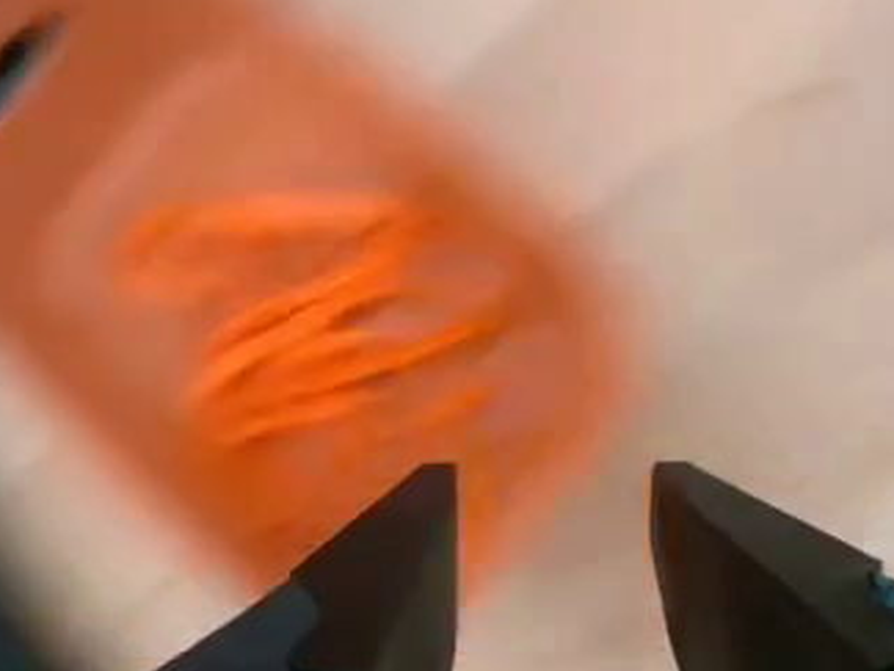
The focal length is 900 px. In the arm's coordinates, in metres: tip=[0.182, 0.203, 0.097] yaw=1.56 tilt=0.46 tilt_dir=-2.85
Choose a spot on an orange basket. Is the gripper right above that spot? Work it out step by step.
Orange basket: pixel (233, 327)
Going straight down, the gripper lands at: (582, 482)
Offset right in the image ≈ -0.085 m
Offset up in the image ≈ 0.037 m
Image right, in the arm's axes = (cos(yaw), sin(yaw)) = (cos(1.56), sin(1.56)) = (0.011, 1.000)
Image up, in the arm's axes = (-sin(yaw), cos(yaw)) = (-1.000, 0.011)
Move = offset right × image right + offset up × image up = -0.085 × (0.011, 1.000) + 0.037 × (-1.000, 0.011) = (-0.038, -0.085) m
Target = tip + move = (0.182, 0.203) + (-0.038, -0.085) = (0.144, 0.118) m
Distance to move = √((-0.038)² + (-0.085)²) = 0.093 m
Lined up (within 0.02 m)? 0.093 ≥ 0.02, so no
